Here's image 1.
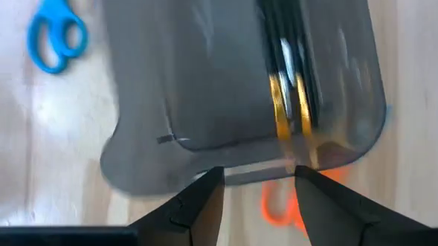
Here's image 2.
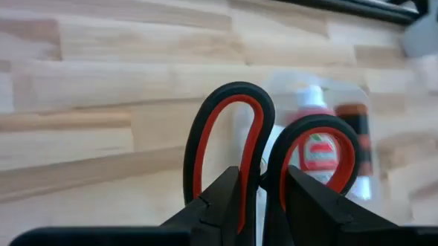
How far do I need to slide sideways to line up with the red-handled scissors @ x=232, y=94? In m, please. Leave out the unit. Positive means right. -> -0.014
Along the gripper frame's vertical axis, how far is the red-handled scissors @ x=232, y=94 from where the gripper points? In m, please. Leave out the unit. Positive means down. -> -0.037
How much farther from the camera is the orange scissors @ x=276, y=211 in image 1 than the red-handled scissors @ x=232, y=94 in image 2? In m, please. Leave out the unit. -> 0.088
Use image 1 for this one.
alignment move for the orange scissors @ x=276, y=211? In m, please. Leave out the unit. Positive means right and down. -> (+0.018, +0.066)
